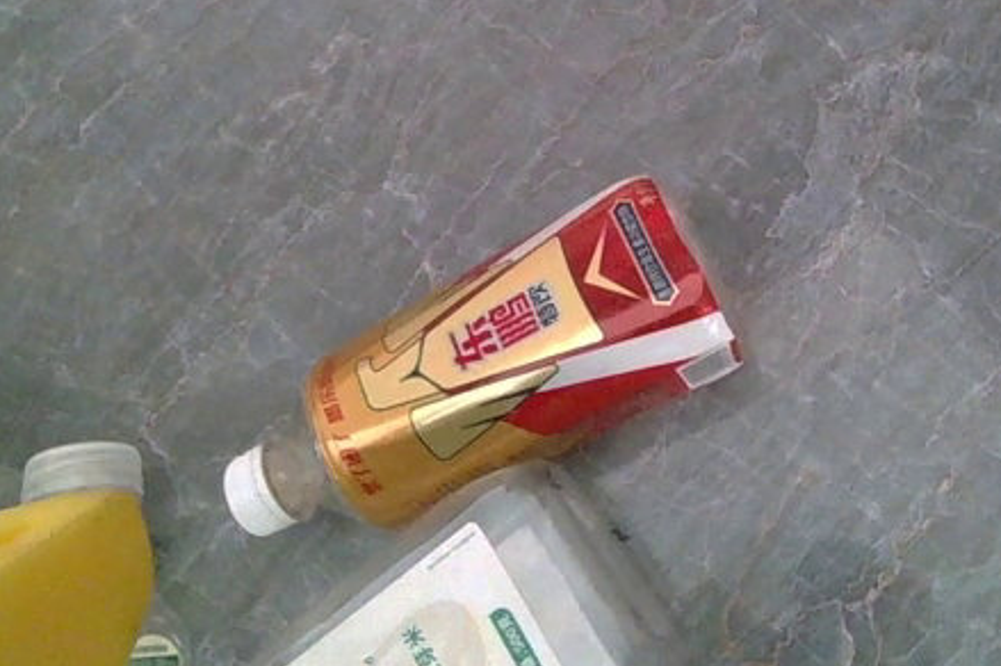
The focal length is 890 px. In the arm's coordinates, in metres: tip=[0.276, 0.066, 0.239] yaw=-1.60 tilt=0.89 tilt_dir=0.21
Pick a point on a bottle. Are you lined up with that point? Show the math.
Bottle: at (587, 325)
Going straight down, the gripper lands at: (786, 565)
Error right in the picture ≈ -0.049 m
Error up in the picture ≈ 0.069 m
Picture right, in the arm's axes = (cos(yaw), sin(yaw)) = (cos(-1.60), sin(-1.60)) = (-0.029, -1.000)
Picture up, in the arm's axes = (-sin(yaw), cos(yaw)) = (1.000, -0.029)
Move = error right · picture right + error up · picture up = -0.049 · (-0.029, -1.000) + 0.069 · (1.000, -0.029) = (0.070, 0.047) m
Goal = tip + move = (0.276, 0.066) + (0.070, 0.047) = (0.346, 0.113) m
Distance to move = √(0.070² + 0.047²) = 0.084 m
Lined up (within 0.02 m)? 0.084 ≥ 0.02, so no
